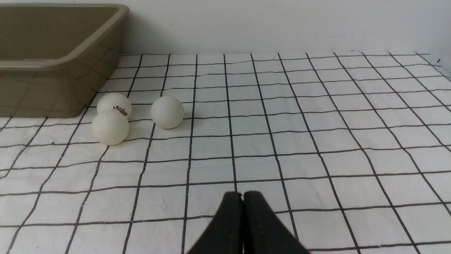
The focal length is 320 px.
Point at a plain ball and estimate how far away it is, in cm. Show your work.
Pixel: (110, 127)
Opposite edges: (97, 115), (123, 140)
Size in the image = sqrt((123 - 97)^2 + (140 - 115)^2) = 36 px
Real size ≈ 3.9 cm
Distance from the camera = focal length * real size / size in the image = 320 * 3.9 / 36 = 34.7 cm
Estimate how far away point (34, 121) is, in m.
0.410
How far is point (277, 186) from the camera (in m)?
0.317
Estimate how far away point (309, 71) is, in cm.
51.1
